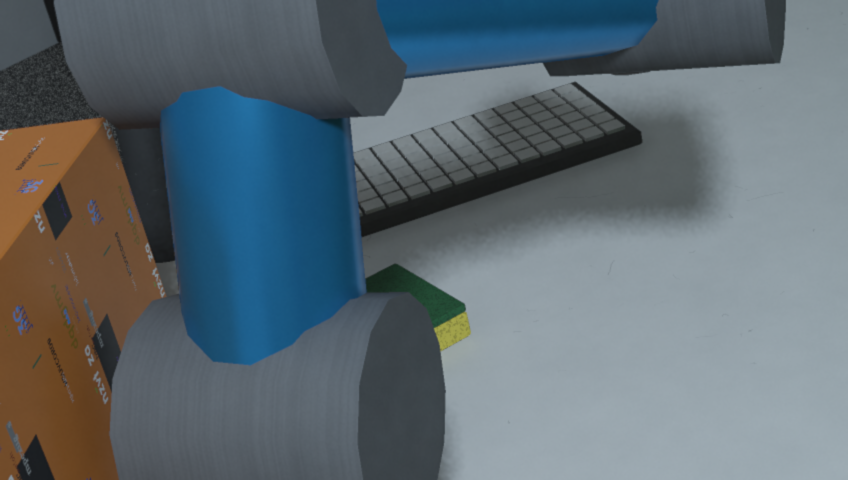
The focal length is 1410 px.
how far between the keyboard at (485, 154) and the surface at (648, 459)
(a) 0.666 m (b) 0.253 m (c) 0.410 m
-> (c)
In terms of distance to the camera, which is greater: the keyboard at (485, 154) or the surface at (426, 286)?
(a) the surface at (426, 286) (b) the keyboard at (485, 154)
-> (b)
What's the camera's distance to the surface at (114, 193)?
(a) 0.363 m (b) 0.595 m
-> (b)
